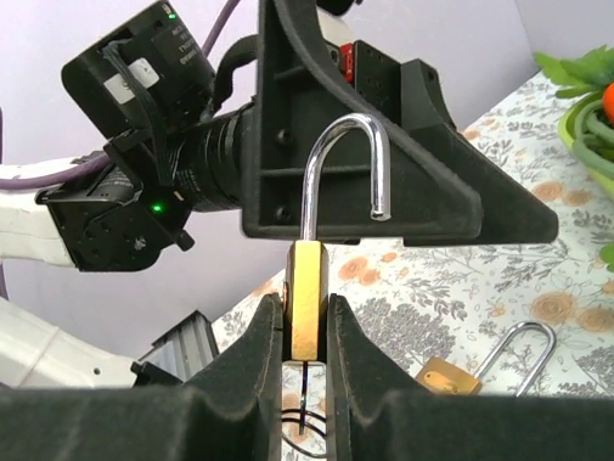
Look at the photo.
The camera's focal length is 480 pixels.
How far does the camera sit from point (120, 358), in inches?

18.5 inches.

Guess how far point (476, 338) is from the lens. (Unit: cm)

46.9 centimetres.

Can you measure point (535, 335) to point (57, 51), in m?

0.642 metres.

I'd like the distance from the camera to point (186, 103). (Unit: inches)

10.1 inches.

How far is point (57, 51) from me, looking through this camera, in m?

0.608 metres.

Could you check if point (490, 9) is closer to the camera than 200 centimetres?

Yep.

